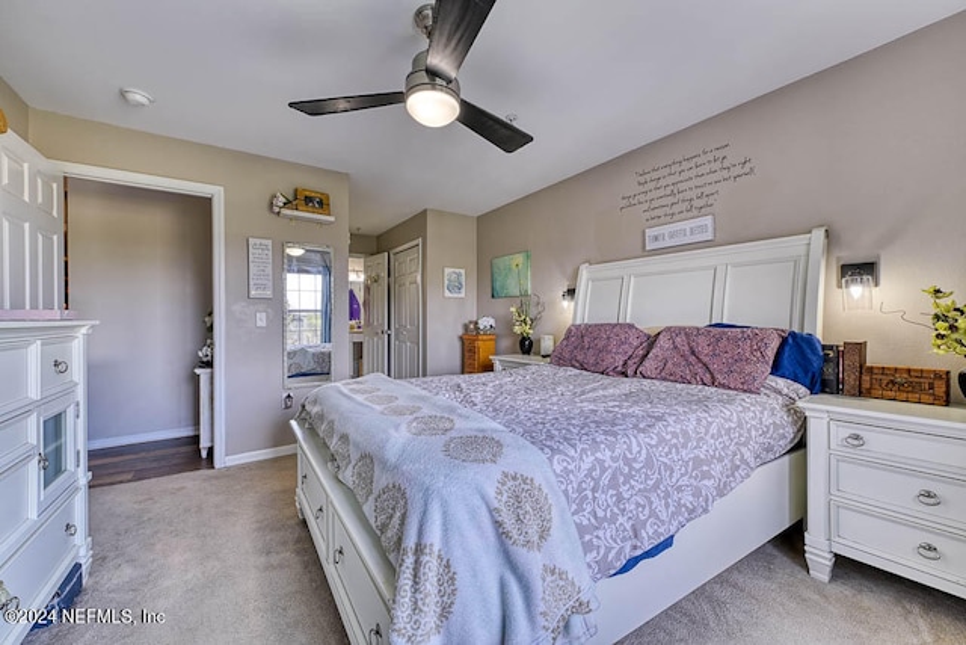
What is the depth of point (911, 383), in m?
1.783
